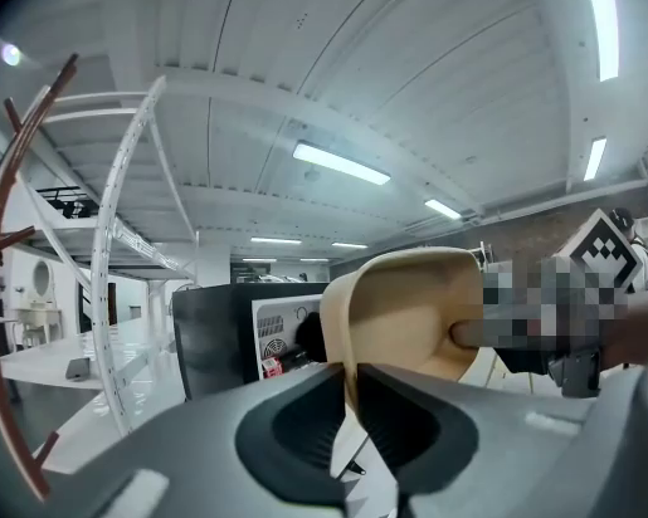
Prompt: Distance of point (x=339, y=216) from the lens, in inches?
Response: The depth is 160.9 inches.

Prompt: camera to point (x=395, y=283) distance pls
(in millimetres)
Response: The camera is 149 millimetres from point (x=395, y=283).

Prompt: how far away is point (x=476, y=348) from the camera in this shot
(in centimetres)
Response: I'd say 14.4 centimetres.

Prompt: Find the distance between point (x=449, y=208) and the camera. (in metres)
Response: Approximately 2.886 metres.

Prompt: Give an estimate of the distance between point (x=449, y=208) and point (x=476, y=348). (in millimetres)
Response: Straight line: 3573 millimetres.

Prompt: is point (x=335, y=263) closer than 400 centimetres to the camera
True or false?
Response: False

